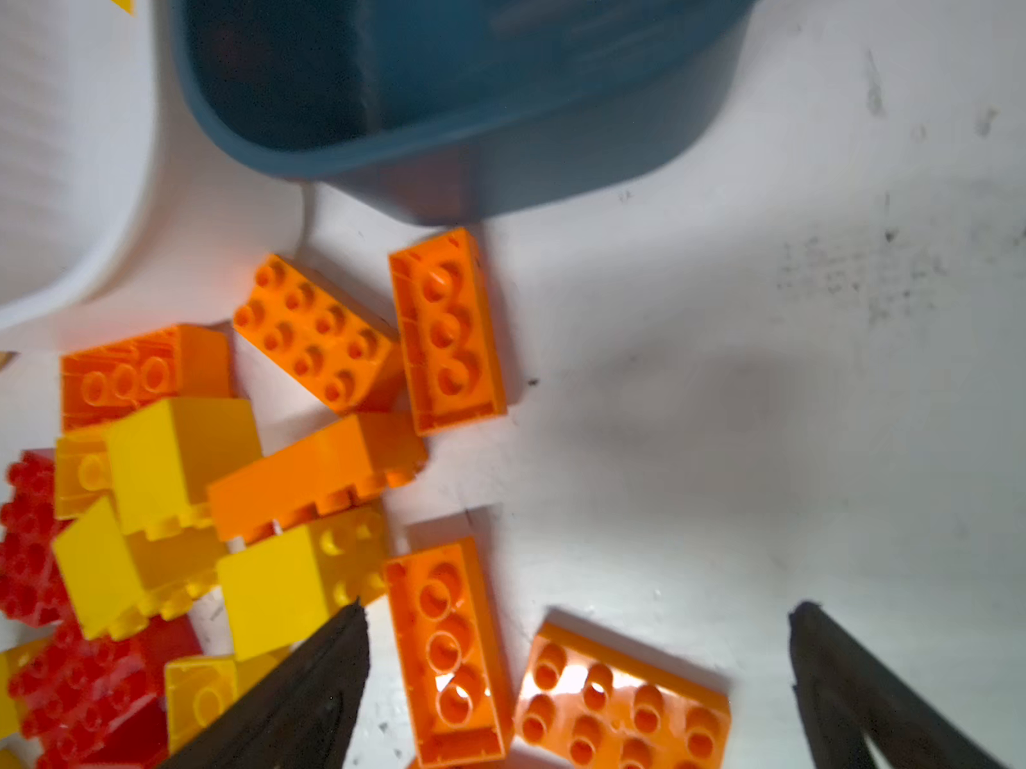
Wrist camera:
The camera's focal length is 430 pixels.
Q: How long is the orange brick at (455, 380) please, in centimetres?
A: 6 centimetres
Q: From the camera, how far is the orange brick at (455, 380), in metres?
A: 0.16 metres
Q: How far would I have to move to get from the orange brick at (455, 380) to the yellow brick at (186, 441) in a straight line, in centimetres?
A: 10 centimetres
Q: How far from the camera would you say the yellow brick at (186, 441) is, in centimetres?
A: 16 centimetres
